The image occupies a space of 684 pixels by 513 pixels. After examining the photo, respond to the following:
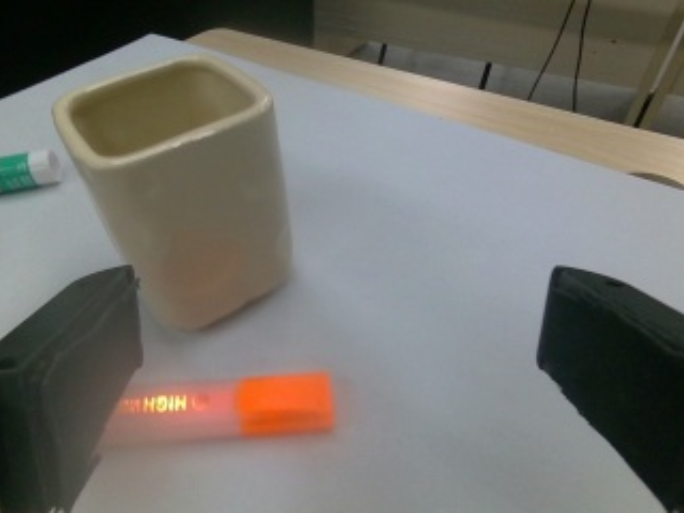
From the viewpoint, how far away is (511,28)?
1.325 m

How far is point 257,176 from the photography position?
194 mm

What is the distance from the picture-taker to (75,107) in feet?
0.637

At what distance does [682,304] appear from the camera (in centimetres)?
24.4

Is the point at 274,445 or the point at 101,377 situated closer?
the point at 101,377

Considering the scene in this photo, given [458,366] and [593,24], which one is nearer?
[458,366]

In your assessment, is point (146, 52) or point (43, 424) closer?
point (43, 424)

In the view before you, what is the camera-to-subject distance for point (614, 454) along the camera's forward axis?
0.631 ft

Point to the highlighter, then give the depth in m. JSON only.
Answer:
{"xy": [240, 407], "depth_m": 0.192}

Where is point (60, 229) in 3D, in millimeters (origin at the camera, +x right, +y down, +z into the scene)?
(-190, -18, 296)

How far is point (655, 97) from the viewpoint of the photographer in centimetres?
128.2

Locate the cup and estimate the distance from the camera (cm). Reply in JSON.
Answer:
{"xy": [187, 201], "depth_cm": 17.9}

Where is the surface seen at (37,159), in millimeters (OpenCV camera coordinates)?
(-222, -71, 317)

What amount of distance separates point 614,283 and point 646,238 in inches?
8.84

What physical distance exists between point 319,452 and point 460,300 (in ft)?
0.352

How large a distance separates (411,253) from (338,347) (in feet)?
0.251

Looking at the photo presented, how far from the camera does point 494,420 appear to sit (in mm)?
203

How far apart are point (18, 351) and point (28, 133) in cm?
42.6

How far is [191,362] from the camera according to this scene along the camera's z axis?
8.79 inches
